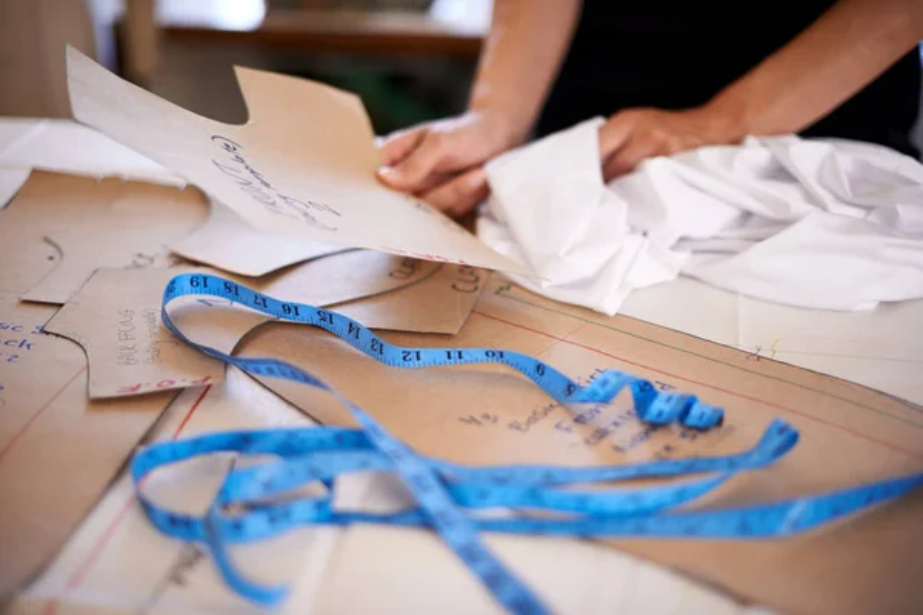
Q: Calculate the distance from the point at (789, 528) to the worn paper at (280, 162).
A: approximately 40 centimeters
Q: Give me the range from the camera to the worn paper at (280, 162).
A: approximately 69 centimeters
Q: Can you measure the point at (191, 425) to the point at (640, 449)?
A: approximately 26 centimeters
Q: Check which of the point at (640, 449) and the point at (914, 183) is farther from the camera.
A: the point at (914, 183)
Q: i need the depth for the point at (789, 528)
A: approximately 53 centimeters
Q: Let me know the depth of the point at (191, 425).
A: approximately 58 centimeters
